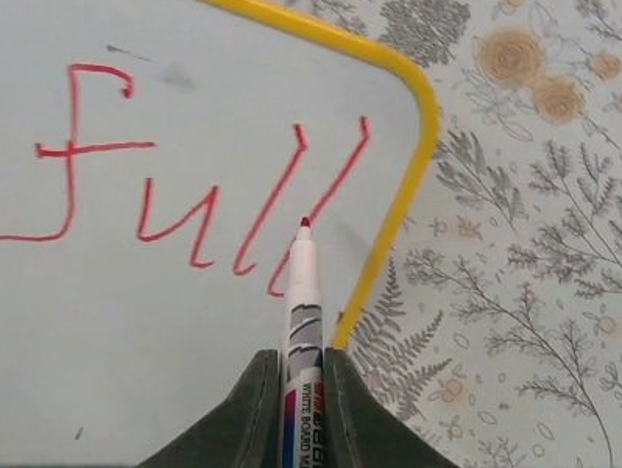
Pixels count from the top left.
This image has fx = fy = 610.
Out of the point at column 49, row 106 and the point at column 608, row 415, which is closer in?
the point at column 49, row 106
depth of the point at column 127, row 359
10.7 in
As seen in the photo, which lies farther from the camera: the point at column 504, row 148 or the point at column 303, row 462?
the point at column 504, row 148
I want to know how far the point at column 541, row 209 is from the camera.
14.4 in
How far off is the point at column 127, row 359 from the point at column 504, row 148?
9.9 in
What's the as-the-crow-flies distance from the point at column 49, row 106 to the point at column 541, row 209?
10.7 in
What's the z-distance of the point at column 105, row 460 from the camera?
12.0 in
